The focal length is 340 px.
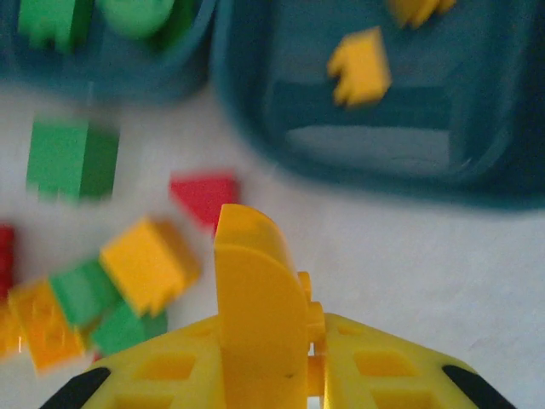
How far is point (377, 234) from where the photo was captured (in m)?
0.192

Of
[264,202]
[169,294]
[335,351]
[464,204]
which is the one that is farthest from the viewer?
[264,202]

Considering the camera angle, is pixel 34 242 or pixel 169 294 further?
pixel 34 242

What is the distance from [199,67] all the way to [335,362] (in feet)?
0.471

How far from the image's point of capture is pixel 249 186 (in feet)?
0.652

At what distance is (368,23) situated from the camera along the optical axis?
7.47 inches

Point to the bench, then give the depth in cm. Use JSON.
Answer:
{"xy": [409, 273], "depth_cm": 19.1}

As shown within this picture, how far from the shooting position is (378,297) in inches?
7.56

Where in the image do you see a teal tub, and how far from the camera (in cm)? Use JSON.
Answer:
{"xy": [366, 145], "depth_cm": 18.9}

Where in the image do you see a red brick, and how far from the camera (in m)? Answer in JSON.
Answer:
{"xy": [204, 194], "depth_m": 0.169}

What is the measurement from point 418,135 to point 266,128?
85 mm

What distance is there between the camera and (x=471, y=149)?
0.185 meters

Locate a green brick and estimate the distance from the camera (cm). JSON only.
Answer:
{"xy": [72, 162], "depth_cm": 17.5}

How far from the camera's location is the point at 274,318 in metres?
0.068

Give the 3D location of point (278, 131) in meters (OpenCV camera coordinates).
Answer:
(0.005, -0.042, 0.191)

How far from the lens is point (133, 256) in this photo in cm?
17.2

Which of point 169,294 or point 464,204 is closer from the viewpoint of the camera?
point 464,204

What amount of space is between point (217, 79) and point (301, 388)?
0.111 m

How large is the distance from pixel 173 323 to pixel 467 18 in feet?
0.803

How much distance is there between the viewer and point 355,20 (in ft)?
0.624

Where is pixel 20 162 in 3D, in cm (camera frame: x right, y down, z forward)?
(-15.8, -2.8, 21.2)
